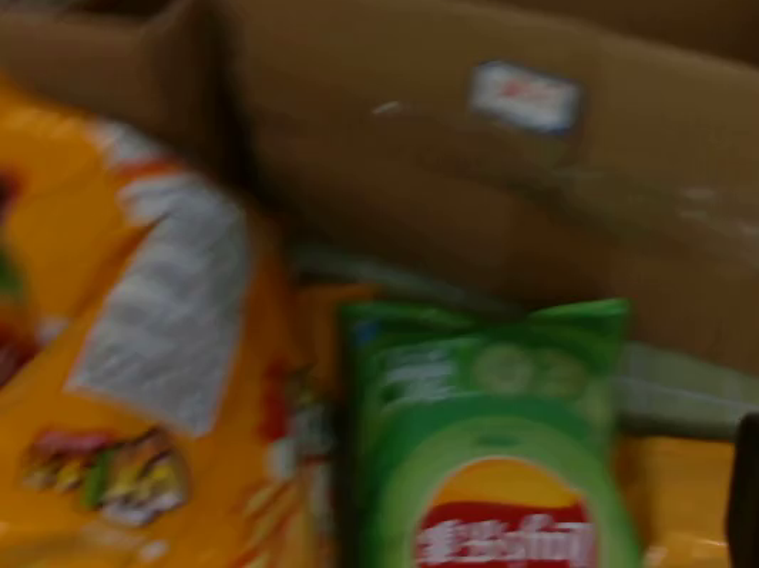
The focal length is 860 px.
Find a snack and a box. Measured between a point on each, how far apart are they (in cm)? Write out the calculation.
Snack: pixel (486, 422), depth ≈ 34.5 cm
Box: pixel (527, 91), depth ≈ 32.0 cm
Difference in the image plane ≈ 12.9 cm
Depth difference = 34.5 - 32.0 = 2.5 cm
Distance = √(difference in the image plane² + depth difference²) = √(12.9² + 2.5²) = 13.1 cm
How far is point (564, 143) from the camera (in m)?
0.337
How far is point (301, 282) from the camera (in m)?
0.450
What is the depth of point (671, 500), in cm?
36.6
